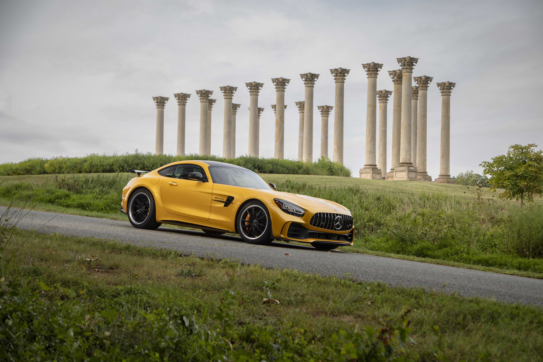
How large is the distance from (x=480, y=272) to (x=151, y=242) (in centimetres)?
524

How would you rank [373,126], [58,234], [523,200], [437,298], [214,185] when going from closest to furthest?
1. [437,298]
2. [58,234]
3. [214,185]
4. [523,200]
5. [373,126]

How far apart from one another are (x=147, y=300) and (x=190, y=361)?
4.29 ft

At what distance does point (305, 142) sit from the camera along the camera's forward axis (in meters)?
41.8

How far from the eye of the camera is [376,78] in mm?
38625

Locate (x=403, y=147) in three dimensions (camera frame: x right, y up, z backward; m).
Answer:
(11.43, 2.86, -37.72)

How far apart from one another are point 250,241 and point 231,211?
0.76 m

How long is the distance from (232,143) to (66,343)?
161 feet

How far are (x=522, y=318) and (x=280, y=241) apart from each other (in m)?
6.98

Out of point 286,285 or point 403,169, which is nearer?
point 286,285

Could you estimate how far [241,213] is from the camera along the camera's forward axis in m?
8.57

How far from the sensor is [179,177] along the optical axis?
380 inches

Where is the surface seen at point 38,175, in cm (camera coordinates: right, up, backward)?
(-1520, 36, -2841)

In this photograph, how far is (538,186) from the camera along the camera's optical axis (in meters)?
21.5

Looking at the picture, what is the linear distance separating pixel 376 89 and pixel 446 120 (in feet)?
27.0

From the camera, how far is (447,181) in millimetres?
40875

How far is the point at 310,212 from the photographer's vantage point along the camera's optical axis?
26.7 ft

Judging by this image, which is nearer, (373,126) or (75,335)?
(75,335)

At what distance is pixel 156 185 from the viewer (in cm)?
973

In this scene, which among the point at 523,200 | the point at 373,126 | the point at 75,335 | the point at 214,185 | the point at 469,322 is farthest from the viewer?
the point at 373,126

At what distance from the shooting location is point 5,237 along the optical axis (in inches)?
179

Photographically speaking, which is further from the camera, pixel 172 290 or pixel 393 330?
pixel 172 290

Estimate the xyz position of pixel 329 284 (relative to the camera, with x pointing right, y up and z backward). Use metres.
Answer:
(0.63, -1.12, -4.73)
